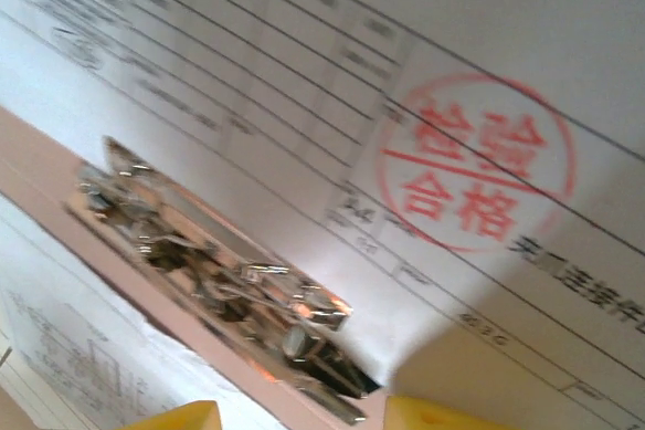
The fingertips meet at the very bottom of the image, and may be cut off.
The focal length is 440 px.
What planar move lines the claw up with the metal clip at x=249, y=306, no forward motion? Use centimetres.
Answer: 1.3cm left; 1.3cm up
Find the depth of the metal clip at x=249, y=306.
Options: 11.0cm | 4.0cm | 6.6cm
Answer: 11.0cm
